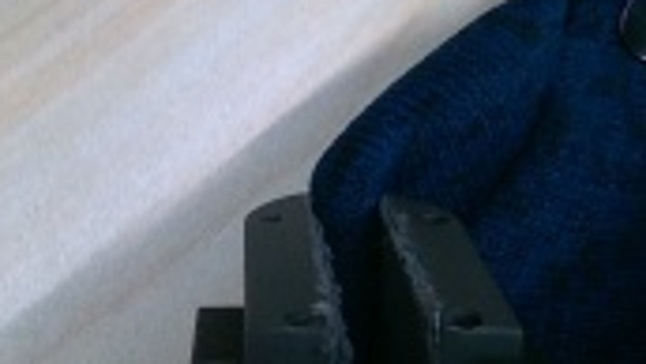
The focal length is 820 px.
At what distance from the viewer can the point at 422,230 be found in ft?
0.300

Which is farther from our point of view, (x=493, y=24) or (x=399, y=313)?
(x=493, y=24)

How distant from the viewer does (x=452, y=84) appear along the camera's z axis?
0.343 ft

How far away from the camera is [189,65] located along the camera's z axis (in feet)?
0.459

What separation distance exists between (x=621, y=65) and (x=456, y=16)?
43 mm

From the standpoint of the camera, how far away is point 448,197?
0.349 ft

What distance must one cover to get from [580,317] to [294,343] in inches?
1.73

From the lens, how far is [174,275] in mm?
126

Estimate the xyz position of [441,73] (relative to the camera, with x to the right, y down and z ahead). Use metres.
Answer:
(0.015, -0.014, 0.106)

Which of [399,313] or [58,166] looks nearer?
[399,313]

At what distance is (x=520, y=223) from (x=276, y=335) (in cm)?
4.2

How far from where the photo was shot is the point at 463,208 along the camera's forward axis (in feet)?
0.355

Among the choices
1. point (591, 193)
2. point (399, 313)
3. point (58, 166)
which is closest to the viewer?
point (399, 313)

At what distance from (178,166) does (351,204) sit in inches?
1.71

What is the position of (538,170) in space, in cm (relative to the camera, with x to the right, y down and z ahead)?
(2.8, -0.1, 10.8)

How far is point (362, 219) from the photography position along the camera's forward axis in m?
0.099

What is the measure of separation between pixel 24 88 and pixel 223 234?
4.1 centimetres

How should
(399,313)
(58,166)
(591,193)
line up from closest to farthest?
(399,313) < (591,193) < (58,166)

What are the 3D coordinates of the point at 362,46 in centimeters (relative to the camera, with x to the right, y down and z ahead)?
(0.7, -2.4, 14.8)

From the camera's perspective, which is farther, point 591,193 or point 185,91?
point 185,91

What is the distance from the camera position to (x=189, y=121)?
13.6 cm

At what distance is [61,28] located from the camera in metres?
0.137

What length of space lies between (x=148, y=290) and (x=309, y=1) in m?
0.061
